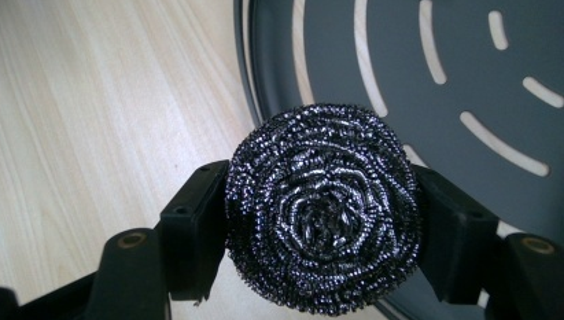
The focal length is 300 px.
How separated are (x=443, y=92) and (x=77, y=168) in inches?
9.77

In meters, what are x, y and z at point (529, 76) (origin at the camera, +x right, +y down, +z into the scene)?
(0.145, -0.049, 0.172)

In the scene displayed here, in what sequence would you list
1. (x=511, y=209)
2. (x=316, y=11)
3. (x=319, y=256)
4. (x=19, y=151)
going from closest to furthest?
(x=319, y=256) < (x=511, y=209) < (x=316, y=11) < (x=19, y=151)

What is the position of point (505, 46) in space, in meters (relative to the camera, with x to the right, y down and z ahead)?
(0.134, -0.068, 0.176)

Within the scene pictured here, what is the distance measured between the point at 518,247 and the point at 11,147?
294 millimetres

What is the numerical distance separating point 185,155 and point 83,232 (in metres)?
0.090

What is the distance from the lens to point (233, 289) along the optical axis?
0.186m

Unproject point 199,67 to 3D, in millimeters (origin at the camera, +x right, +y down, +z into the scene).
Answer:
(-56, -63, 204)

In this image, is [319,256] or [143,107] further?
[143,107]

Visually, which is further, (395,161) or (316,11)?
(316,11)

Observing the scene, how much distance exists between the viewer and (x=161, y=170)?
20.1 centimetres

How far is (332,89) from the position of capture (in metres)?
0.188

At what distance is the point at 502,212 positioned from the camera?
6.59 inches

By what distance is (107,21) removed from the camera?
0.218 meters

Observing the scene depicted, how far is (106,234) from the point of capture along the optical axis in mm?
202

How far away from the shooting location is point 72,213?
207mm

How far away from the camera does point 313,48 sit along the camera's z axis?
192 mm

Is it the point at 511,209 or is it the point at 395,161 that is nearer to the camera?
the point at 395,161

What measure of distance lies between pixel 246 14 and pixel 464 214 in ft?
0.614

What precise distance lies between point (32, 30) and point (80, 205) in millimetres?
140

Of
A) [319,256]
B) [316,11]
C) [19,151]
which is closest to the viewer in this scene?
[319,256]

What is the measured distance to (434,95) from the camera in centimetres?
17.9

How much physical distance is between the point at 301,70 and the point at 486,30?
114mm
